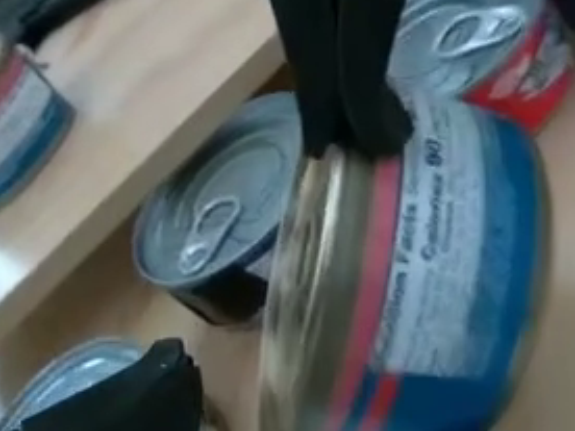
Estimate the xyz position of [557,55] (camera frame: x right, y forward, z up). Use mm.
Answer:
(86, 209, 51)

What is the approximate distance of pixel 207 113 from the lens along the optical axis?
272mm

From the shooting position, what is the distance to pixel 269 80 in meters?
0.291

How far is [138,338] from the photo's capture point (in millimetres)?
284

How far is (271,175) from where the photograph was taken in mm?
240

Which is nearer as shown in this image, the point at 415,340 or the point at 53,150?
the point at 415,340

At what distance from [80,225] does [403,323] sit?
185 mm

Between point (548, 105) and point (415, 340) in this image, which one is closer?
point (415, 340)

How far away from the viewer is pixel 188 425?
0.326 feet

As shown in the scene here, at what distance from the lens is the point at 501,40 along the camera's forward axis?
204 mm

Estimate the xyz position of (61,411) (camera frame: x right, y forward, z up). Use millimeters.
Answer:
(-26, 82, -23)

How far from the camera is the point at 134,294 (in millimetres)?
307

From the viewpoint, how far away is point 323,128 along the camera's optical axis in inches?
4.62

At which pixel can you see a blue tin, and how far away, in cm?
(403, 296), 11.5 cm

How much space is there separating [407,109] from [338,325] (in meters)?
0.043

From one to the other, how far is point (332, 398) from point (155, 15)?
301 mm

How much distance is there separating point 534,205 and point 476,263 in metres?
0.018

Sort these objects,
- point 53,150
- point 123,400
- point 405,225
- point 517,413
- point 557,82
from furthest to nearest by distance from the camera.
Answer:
point 53,150
point 557,82
point 517,413
point 405,225
point 123,400
